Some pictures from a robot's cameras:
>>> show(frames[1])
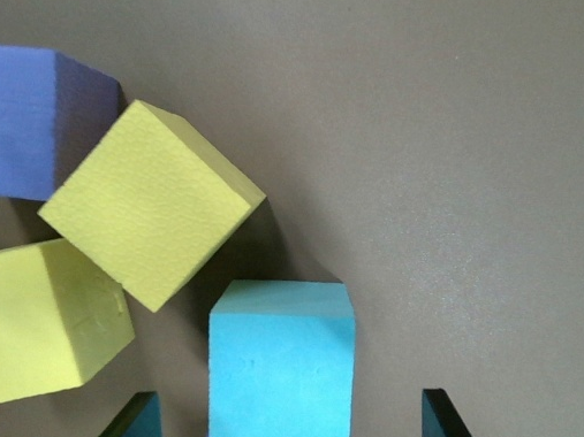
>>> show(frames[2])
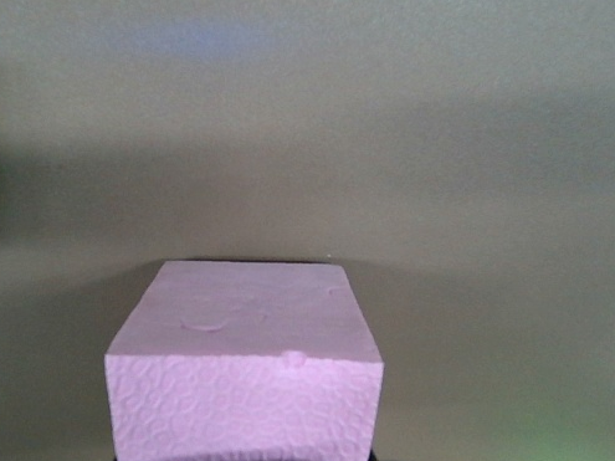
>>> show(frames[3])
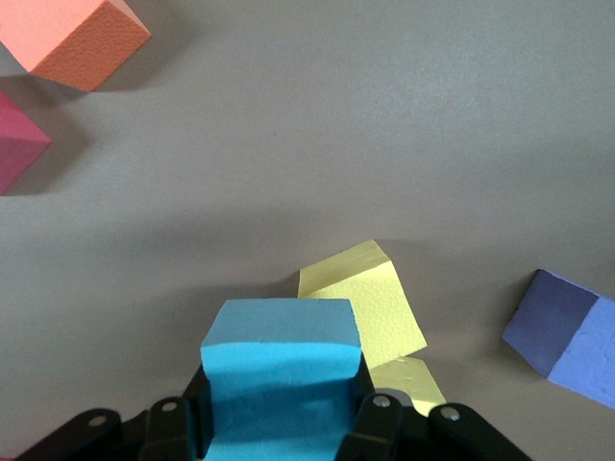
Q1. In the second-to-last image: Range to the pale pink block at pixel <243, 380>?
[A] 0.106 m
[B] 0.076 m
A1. A

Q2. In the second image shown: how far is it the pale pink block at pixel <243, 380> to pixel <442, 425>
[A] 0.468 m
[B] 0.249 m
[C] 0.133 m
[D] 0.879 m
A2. C

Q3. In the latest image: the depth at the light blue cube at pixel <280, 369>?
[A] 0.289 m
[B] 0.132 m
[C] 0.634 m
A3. B

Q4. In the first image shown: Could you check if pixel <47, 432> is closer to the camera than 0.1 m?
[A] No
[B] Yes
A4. A

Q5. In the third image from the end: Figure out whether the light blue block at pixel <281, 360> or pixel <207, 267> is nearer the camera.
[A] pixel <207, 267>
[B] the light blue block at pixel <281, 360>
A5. B

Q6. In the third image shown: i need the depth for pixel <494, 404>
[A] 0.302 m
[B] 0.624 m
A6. A

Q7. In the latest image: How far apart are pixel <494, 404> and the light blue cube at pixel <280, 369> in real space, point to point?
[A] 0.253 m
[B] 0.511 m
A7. A

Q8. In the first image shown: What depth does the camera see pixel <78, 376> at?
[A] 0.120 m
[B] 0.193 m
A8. B

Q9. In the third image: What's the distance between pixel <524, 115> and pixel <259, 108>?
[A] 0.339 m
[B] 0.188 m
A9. B

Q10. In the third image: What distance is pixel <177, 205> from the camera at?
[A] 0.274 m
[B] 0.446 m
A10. A

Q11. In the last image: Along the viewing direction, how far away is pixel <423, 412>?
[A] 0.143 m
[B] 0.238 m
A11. B

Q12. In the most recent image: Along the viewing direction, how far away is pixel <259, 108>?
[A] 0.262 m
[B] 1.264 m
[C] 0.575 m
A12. A

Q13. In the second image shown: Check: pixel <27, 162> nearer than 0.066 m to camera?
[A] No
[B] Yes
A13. A

